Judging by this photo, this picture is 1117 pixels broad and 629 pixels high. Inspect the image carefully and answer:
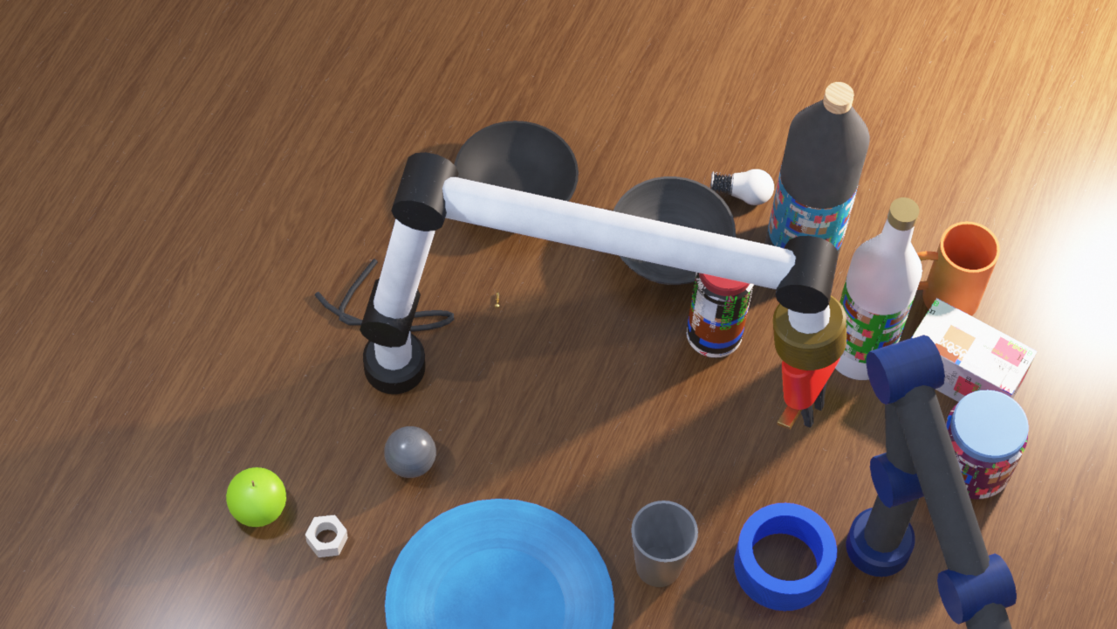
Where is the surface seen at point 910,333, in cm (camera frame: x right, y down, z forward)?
(40.7, 2.2, 244.7)

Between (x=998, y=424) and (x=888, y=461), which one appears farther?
(x=998, y=424)

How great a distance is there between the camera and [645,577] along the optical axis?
226.6cm

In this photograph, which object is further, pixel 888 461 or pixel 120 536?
pixel 120 536

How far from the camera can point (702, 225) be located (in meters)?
2.499

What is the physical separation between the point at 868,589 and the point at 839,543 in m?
0.060

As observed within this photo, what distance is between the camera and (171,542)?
2291mm

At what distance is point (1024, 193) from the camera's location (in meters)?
2.547

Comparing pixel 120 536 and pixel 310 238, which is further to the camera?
pixel 310 238

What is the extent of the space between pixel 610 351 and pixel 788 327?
34.0 centimetres

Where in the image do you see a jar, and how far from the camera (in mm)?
[987, 440], 2264 mm

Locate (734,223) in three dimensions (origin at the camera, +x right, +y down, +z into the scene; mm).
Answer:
(204, -106, 2461)

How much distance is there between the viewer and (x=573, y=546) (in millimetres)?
2286

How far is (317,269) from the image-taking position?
2467mm

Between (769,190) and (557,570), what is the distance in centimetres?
53.7

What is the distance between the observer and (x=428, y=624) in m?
2.246

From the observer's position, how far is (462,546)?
2291 mm

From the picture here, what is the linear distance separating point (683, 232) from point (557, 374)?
396 mm
